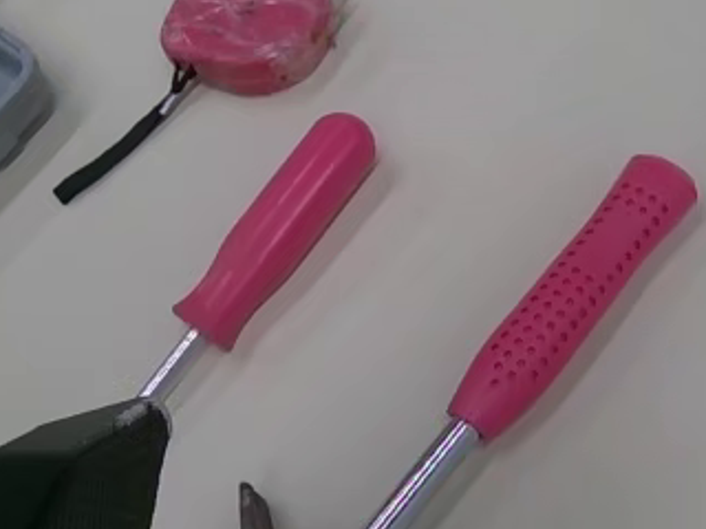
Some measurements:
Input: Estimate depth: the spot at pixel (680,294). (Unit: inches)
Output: The spot at pixel (680,294) sits about 9.9 inches away.
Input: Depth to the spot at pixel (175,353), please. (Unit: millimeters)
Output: I'd say 272 millimeters.
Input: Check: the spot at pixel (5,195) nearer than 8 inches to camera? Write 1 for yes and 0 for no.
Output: 0
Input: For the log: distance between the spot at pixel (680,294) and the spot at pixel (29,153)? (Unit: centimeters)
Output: I get 23.4 centimeters.
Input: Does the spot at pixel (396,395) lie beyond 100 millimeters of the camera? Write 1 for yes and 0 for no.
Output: 1
